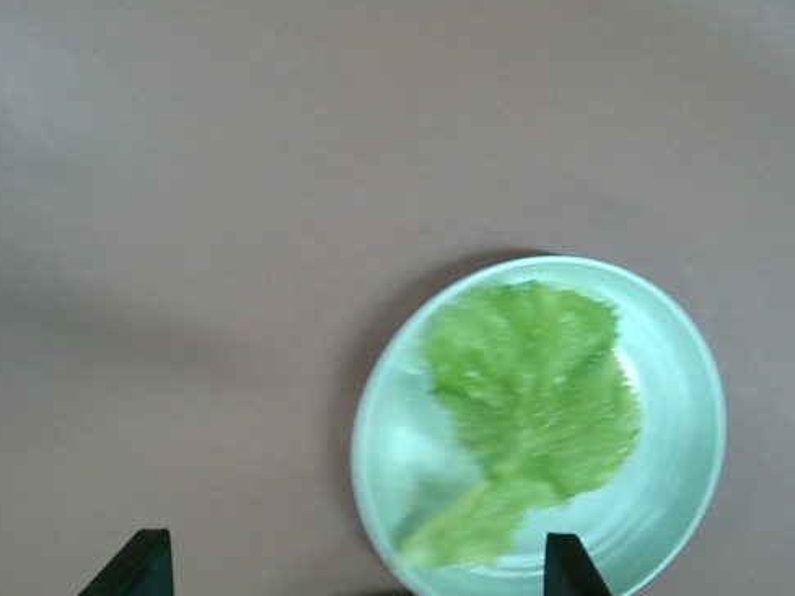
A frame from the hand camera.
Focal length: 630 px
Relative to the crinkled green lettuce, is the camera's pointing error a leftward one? Yes.
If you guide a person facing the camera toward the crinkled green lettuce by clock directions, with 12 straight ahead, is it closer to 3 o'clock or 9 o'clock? 9 o'clock.
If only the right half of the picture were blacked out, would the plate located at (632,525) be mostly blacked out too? Yes.
